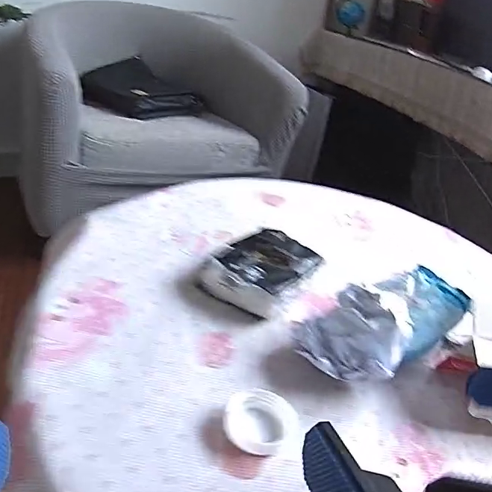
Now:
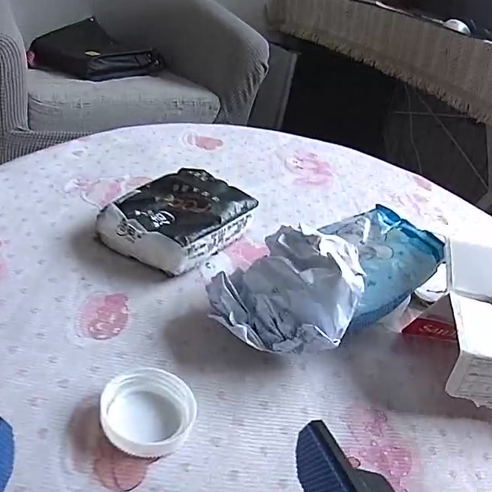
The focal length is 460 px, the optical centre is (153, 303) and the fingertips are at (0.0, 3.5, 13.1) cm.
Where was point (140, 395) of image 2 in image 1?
[253, 411]
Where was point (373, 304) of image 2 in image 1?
[416, 346]
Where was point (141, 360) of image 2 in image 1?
[247, 384]
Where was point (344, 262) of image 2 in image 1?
[398, 314]
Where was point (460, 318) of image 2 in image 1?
[480, 357]
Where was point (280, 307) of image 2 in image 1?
[351, 347]
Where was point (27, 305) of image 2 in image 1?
[153, 338]
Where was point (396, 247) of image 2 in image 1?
[433, 300]
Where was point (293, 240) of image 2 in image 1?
[361, 296]
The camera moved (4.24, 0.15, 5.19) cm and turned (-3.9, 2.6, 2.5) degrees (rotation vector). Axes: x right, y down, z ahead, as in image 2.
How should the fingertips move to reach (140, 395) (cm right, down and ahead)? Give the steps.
In image 1: (253, 411)
Lens distortion: small
With the camera's turn undone = (253, 411) rotated by (3.9, -2.6, -2.5) degrees = (234, 374)
Disparity in x = 234 - 140 = 94 px
Pixels from centre = 234 - 153 = 81 px
Depth = (focal length * move right - pixels from centre * move ahead) / disparity = (460 * 4.24 - 81 * 5.19) / 94 = (1950.4 - 420.39) / 94 = 1530.01 / 94 = 16.3 cm
Right of the camera = (x - centre x) * depth / focal length = (140 - 153) * 16.3 / 460 = -0.5 cm
Down from the camera = (y - centre y) * depth / focal length = (395 - 303) * 16.3 / 460 = 3.3 cm
From the fingertips = (right, down, depth) - fingertips = (-0.5, 3.3, 16.3) - (0.0, 3.5, 13.1) = (-0.5, -0.2, 3.2) cm
Between the fingers? no
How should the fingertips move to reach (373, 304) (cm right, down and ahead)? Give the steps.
In image 1: (416, 346)
Lens distortion: too large to triangulate
Estimated depth ≈ 18.0 cm
Right of the camera ≈ 9.4 cm
Down from the camera ≈ 0.0 cm
From the fingertips = (right, down, depth) - fingertips = (9.4, 0.0, 18.0) - (0.0, 3.5, 13.1) = (9.4, -3.5, 4.9) cm
Between the fingers? no
